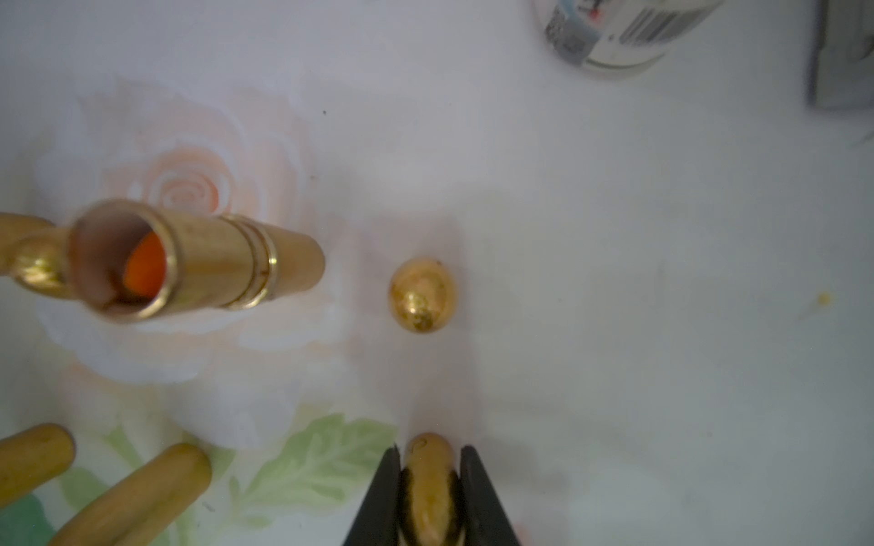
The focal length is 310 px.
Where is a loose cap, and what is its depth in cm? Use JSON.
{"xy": [423, 295], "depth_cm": 6.5}
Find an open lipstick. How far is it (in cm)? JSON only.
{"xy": [199, 260], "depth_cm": 4.8}
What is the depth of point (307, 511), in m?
0.11
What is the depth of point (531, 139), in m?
0.10
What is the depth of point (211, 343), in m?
0.10
